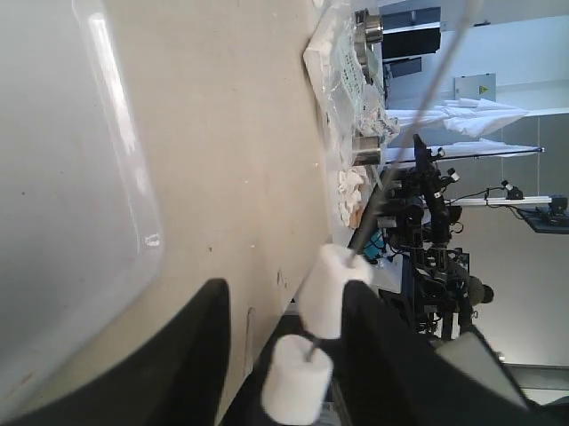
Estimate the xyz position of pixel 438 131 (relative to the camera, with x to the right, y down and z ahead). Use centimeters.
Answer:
(129.0, -50.6, 365.6)

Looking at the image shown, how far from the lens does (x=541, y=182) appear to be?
18.303 ft

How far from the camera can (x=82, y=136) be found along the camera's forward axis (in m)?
0.25

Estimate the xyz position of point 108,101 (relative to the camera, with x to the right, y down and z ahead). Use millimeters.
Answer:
(-107, -56, 269)

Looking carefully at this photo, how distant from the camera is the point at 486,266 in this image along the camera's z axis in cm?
479.3

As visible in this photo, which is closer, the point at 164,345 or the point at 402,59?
the point at 164,345

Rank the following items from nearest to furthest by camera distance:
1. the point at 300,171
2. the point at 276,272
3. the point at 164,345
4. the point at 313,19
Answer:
the point at 164,345, the point at 276,272, the point at 300,171, the point at 313,19

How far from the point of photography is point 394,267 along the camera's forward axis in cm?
172.7

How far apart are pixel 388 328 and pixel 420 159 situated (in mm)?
1403

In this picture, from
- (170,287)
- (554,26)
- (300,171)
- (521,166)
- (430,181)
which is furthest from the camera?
(521,166)

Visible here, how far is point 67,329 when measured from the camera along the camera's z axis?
230mm

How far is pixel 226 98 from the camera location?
1.454 ft

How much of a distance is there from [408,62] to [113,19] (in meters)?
5.70

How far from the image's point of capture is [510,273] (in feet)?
15.45

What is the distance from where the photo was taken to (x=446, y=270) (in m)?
1.43

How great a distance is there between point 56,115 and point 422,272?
1.40 m

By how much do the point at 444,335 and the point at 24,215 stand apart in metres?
2.13

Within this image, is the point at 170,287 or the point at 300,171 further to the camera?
the point at 300,171

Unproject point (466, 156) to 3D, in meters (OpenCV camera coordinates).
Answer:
(1.501, -0.295, 3.616)

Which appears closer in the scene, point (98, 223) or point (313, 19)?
point (98, 223)

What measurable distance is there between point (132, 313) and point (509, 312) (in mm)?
4986

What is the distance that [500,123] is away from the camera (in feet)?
11.36

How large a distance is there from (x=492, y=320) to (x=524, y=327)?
0.951ft
